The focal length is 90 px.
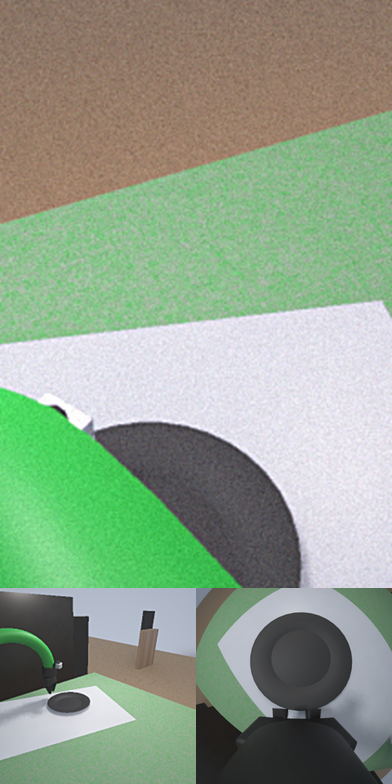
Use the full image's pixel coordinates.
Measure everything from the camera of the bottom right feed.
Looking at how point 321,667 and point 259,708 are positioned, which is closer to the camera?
point 321,667

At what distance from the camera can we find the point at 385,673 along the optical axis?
0.165 metres

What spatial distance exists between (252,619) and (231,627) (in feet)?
0.247

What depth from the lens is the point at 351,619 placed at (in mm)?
164

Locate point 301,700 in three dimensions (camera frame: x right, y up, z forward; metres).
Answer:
(0.014, -0.029, 0.178)

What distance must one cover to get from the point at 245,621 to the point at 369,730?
0.479 meters

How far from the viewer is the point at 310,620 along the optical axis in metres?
0.164

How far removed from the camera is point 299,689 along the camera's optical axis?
0.183 metres

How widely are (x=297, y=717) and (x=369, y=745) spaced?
272 millimetres

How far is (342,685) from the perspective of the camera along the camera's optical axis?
0.546 feet

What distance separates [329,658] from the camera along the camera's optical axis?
17.5 centimetres

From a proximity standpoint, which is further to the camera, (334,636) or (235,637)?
(235,637)

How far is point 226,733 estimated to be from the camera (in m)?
0.378

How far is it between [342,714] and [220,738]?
0.571 metres

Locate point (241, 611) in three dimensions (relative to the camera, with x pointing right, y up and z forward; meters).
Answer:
(-0.168, 0.236, 0.187)

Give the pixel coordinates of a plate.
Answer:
(301, 661)

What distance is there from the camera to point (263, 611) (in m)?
0.182
